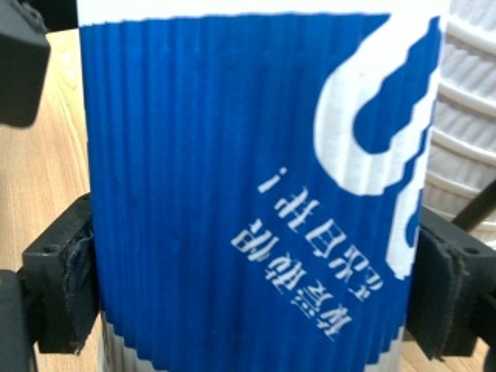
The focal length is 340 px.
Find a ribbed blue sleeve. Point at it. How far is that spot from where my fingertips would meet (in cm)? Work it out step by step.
Where the fingertips would meet: pixel (236, 205), depth ≈ 11.2 cm
Ribbed blue sleeve: pixel (231, 177), depth ≈ 4.7 cm
Forward = object depth - fingertip depth = 4.7 - 11.2 = -6.5 cm
Right of the fingertips ≈ -0.6 cm
Down from the fingertips ≈ -0.8 cm
Distance = √(forward² + right² + down²) = √((-6.5)² + (-0.6)² + (-0.8)²) = 6.6 cm
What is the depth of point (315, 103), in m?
0.044
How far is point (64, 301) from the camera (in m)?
0.066
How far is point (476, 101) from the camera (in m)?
0.095
